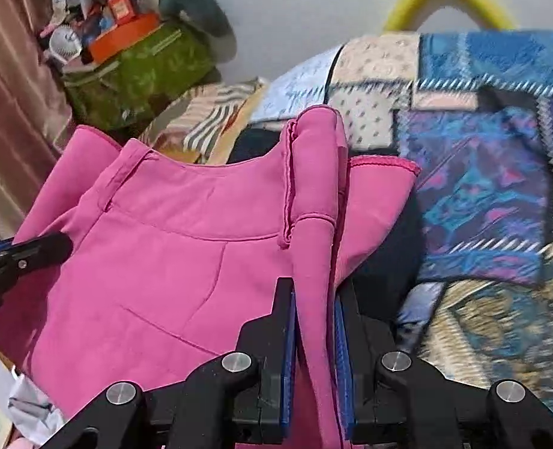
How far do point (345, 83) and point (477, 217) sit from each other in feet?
0.927

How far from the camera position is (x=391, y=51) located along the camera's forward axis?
492mm

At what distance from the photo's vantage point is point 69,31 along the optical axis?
1343 mm

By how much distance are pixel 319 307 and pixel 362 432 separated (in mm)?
43

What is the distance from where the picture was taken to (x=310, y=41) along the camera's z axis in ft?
4.297

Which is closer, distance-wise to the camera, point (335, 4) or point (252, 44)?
point (335, 4)

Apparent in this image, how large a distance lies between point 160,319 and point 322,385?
3.19 inches

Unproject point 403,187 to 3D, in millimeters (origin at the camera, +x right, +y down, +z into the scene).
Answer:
(47, -14, 133)

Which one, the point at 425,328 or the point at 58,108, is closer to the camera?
the point at 425,328

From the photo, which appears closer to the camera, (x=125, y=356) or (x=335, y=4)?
(x=125, y=356)

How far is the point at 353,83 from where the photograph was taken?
0.492 meters

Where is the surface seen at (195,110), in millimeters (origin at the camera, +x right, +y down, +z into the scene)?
(-202, -275, 863)

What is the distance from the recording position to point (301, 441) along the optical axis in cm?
9.5

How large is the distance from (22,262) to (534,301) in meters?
0.332

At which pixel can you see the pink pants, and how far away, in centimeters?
(176, 277), 15.9 centimeters

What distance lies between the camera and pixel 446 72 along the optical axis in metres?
0.435

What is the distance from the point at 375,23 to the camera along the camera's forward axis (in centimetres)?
113.8

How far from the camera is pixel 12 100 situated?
1225mm
